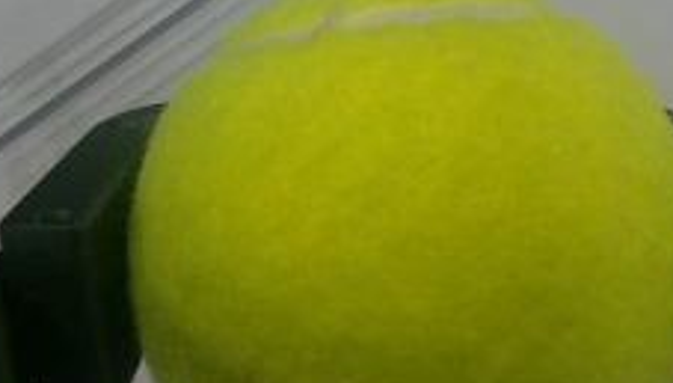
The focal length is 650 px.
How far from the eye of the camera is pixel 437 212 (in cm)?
6.3

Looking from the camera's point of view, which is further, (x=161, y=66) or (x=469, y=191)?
(x=161, y=66)

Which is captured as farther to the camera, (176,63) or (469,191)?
(176,63)

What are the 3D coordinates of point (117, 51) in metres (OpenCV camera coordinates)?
(-0.083, -0.053, 0.244)

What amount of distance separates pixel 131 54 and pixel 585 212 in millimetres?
210

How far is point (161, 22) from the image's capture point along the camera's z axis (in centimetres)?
24.2

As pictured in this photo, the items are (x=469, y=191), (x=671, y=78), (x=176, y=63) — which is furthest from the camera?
(x=176, y=63)

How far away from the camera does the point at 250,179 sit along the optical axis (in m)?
0.066

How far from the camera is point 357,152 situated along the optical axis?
0.064m

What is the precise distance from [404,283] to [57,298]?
4.0 centimetres

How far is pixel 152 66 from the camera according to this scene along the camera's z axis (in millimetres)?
237

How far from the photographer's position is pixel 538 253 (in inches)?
2.54

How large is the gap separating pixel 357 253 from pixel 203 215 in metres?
0.017

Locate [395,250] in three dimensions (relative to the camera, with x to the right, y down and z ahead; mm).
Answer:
(6, 6, 64)

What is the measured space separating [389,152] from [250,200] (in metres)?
0.015

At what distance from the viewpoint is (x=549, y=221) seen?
6.5cm

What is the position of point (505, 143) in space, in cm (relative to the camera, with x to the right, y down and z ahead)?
(1.7, -0.5, 6.4)

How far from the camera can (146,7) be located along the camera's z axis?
0.247m

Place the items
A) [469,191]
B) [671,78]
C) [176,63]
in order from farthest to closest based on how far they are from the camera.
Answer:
[176,63]
[671,78]
[469,191]

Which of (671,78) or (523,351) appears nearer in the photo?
(523,351)

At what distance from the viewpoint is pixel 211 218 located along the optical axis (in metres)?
0.067

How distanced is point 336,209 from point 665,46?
16.6 cm
